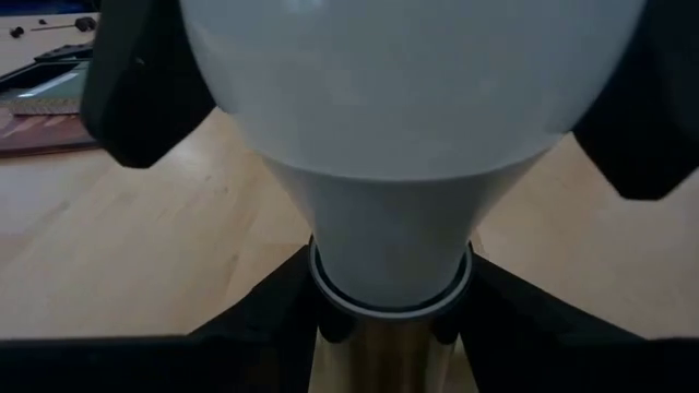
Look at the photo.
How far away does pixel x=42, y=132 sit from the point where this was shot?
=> about 0.308 m
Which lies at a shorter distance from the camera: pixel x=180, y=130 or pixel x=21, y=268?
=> pixel x=180, y=130
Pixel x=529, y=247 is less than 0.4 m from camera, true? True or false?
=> true
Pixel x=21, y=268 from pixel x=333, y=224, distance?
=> about 0.222 m
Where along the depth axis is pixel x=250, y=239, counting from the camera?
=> about 0.203 m
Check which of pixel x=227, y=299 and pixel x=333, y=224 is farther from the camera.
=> pixel x=227, y=299
